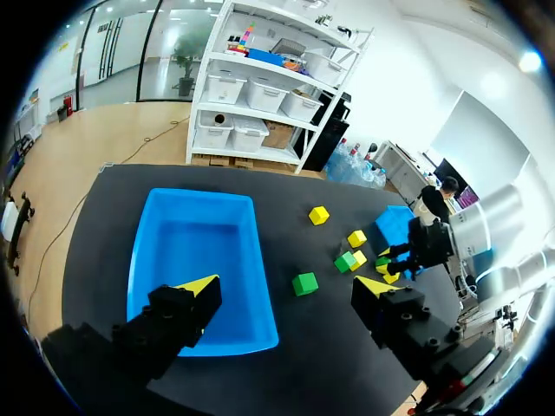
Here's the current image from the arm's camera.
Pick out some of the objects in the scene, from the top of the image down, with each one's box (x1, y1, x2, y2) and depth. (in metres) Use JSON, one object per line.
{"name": "white storage bin", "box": [304, 52, 346, 86], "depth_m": 1.084}
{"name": "white metal shelf", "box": [210, 52, 337, 94], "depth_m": 1.208}
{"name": "white storage bin", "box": [206, 70, 247, 104], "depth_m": 1.026}
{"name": "white storage bin", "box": [247, 77, 289, 113], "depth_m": 1.169}
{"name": "white storage bin", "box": [281, 91, 323, 122], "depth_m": 1.323}
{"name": "white metal shelf", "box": [198, 94, 318, 132], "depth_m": 1.179}
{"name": "white storage bin", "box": [194, 111, 234, 148], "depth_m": 1.285}
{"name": "white storage bin", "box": [231, 117, 270, 153], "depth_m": 1.388}
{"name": "plastic water bottle", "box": [323, 138, 348, 180], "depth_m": 1.867}
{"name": "white metal shelf", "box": [192, 140, 300, 166], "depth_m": 1.764}
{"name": "blue plastic tray", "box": [127, 189, 278, 356], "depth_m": 0.273}
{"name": "blue plastic bin", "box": [375, 205, 415, 279], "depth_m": 0.475}
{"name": "yellow cube", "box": [309, 206, 330, 225], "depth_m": 0.409}
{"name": "yellow cube", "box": [348, 230, 367, 248], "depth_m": 0.411}
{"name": "yellow cube", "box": [349, 250, 367, 271], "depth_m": 0.364}
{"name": "green cube", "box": [334, 251, 356, 273], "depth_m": 0.348}
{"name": "green cube", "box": [292, 272, 318, 296], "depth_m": 0.281}

